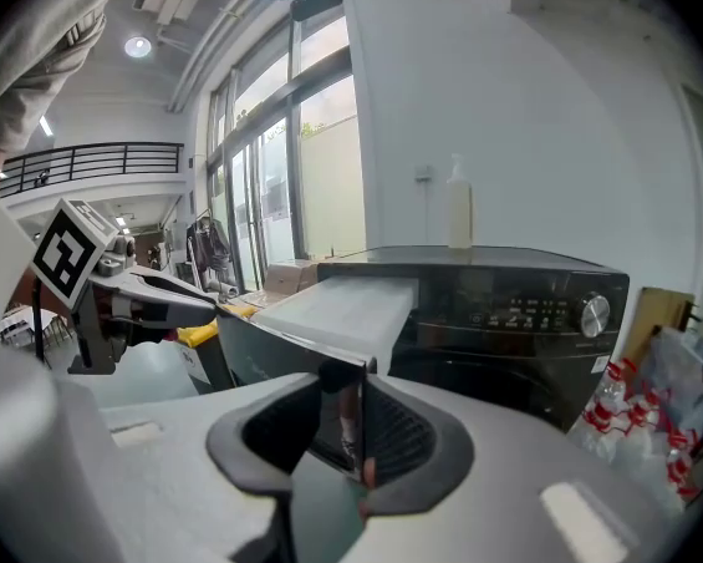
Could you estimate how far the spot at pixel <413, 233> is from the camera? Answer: Roughly 102.1 cm.
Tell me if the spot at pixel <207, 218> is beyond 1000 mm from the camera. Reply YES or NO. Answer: YES.
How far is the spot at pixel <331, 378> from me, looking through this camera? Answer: Roughly 10.2 cm.
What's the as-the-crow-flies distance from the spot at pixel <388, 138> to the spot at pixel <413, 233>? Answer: Roughly 58.8 cm.
